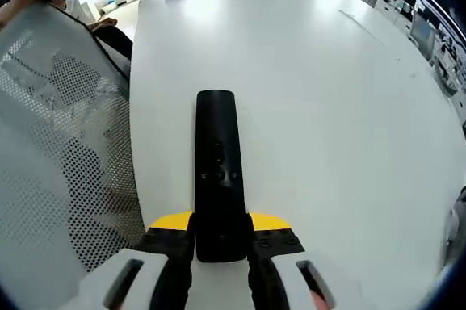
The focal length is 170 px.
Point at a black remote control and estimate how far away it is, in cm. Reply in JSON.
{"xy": [223, 221], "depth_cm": 10.7}
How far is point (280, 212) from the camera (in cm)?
12.2
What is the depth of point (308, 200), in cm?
12.3
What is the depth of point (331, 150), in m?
0.14
